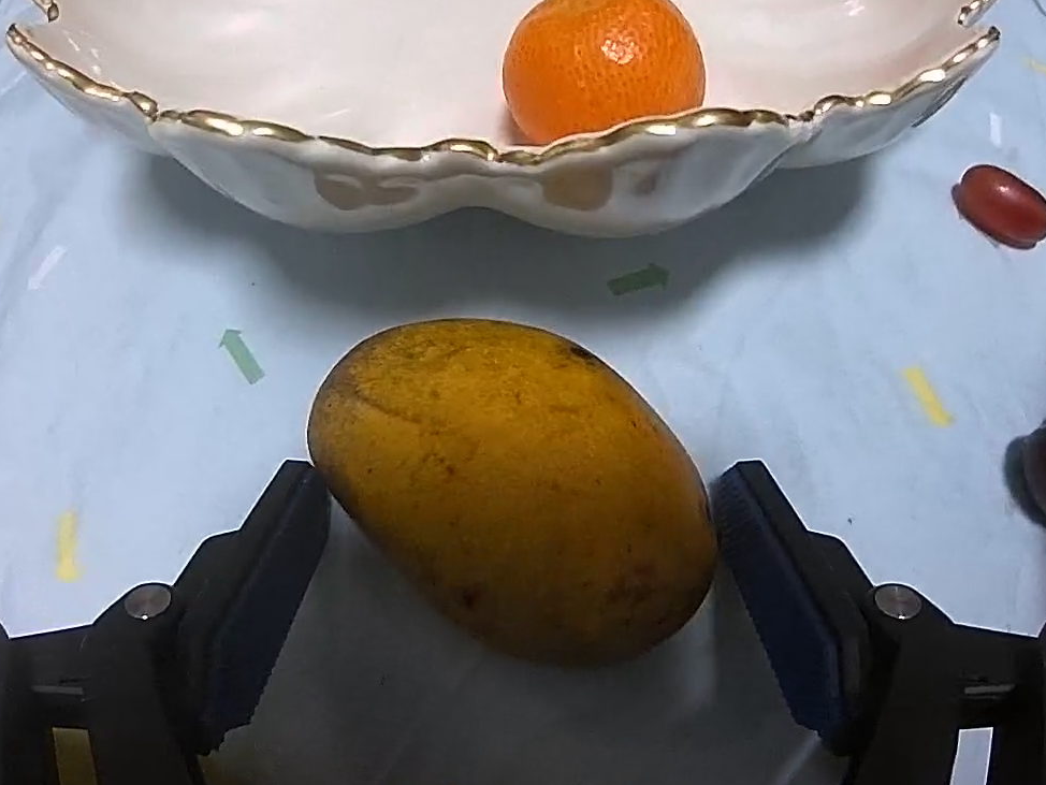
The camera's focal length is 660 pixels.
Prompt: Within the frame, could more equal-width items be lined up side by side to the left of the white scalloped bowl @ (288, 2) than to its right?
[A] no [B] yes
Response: [A]

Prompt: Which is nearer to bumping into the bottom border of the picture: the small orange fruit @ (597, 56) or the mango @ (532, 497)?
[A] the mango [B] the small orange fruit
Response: [A]

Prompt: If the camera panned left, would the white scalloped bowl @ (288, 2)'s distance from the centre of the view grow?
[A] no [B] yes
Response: [A]

